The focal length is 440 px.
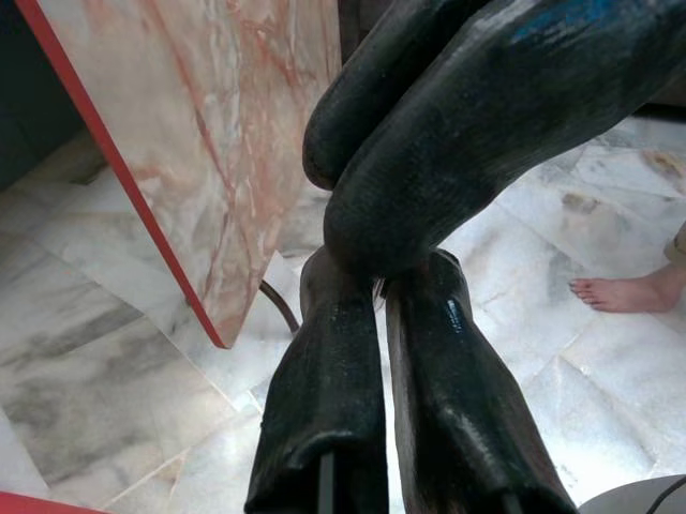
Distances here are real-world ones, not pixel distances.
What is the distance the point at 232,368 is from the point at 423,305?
0.918 meters

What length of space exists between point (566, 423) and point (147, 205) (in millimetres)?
841

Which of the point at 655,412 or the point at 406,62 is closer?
the point at 406,62

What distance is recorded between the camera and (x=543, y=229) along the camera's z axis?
1212mm

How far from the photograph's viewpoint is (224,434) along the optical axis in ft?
2.716

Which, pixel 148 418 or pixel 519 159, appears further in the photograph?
pixel 148 418

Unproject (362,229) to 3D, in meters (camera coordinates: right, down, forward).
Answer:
(0.003, -0.004, 0.066)

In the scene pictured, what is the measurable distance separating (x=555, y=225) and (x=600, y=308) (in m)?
0.291

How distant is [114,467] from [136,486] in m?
0.060

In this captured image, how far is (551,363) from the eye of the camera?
932 mm

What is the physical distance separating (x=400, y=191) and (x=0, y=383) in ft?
3.681

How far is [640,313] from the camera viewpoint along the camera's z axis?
3.349 ft

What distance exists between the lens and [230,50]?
57.4cm

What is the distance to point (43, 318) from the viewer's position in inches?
38.93

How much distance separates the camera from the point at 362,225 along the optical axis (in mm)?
66

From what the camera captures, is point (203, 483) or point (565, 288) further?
point (565, 288)

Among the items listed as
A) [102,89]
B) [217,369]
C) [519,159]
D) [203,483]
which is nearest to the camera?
[519,159]

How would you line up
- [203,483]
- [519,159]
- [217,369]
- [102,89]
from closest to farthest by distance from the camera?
[519,159]
[102,89]
[203,483]
[217,369]

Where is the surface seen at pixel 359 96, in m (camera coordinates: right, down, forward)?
(0.002, -0.024, 0.068)

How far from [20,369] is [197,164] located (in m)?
0.719

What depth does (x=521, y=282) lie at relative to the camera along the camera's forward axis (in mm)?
1085

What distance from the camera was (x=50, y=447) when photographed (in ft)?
2.654

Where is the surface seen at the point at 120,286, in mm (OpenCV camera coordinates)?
(-548, 82, 1053)
